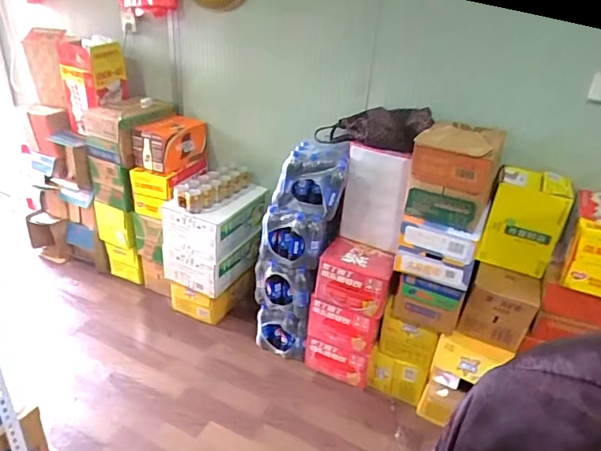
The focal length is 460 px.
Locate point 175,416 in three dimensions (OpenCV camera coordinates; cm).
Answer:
(-48.4, 73.8, 177.6)

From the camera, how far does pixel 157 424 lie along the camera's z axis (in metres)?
1.724

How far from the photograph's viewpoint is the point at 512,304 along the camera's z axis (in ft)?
5.257

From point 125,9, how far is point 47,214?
4.021 ft

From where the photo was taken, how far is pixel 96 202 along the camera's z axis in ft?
7.365

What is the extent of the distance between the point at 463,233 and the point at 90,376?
1575 mm

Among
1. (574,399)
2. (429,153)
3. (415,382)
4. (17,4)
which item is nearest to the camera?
(574,399)

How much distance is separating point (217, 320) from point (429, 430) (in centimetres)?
110.2

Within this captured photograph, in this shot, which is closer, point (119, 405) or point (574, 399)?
point (574, 399)

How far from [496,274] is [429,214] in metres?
0.377

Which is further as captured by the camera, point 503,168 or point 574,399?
point 503,168

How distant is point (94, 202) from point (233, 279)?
785 millimetres

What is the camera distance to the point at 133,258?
2411mm

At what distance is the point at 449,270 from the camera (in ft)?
5.130

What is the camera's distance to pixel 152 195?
7.006 ft

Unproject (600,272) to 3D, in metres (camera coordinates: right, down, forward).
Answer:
(0.934, 0.147, 1.425)

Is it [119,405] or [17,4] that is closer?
[119,405]

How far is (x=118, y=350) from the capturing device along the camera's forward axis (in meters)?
2.036

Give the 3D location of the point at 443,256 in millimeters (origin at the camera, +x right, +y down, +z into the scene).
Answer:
(484, 106, 1556)

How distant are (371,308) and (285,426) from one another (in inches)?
22.68

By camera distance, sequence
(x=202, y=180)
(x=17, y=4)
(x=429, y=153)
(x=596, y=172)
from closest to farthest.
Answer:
(x=429, y=153)
(x=596, y=172)
(x=202, y=180)
(x=17, y=4)

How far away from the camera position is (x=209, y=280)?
6.912ft

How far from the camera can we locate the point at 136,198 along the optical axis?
2169mm
